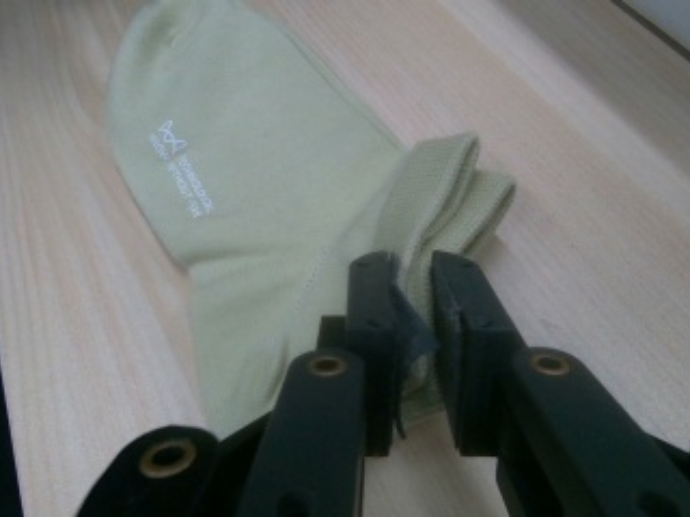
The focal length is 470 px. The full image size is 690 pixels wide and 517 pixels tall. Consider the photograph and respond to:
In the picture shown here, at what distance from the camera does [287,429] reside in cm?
5.6

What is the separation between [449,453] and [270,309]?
2.29 inches

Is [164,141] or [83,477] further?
[164,141]

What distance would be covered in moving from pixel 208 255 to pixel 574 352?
111 mm

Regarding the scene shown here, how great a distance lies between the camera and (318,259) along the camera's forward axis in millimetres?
131

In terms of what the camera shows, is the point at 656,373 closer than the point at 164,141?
Yes

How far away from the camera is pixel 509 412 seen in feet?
0.221

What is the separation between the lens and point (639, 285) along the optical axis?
0.401ft

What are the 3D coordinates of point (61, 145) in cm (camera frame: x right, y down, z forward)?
(-11.1, -4.4, 18.8)

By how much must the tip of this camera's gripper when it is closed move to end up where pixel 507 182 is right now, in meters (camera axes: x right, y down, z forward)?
(0.027, -0.025, 0.002)

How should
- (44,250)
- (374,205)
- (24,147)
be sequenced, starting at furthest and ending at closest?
(24,147)
(44,250)
(374,205)

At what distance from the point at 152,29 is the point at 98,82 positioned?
3.4cm

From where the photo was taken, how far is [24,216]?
0.575ft

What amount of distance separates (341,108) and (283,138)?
2.4 centimetres

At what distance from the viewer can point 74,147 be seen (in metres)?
0.186

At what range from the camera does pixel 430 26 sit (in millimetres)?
177

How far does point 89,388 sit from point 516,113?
159 millimetres

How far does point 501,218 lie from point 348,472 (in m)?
0.096

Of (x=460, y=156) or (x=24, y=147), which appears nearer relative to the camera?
(x=460, y=156)

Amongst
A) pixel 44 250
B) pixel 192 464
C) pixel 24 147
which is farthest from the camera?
pixel 24 147

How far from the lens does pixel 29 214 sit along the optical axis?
0.576ft

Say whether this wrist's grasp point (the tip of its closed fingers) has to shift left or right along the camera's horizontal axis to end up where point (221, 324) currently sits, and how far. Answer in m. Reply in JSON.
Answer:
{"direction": "left", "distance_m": 0.050}

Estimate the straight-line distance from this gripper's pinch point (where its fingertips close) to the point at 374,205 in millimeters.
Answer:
28

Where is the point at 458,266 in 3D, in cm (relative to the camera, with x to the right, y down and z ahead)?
(2.2, 0.1, 9.2)

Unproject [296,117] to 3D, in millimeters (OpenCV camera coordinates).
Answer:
(-17, -51, 170)

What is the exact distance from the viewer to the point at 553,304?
0.409ft

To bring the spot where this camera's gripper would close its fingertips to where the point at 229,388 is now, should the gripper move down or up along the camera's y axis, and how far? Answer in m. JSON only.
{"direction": "down", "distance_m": 0.025}
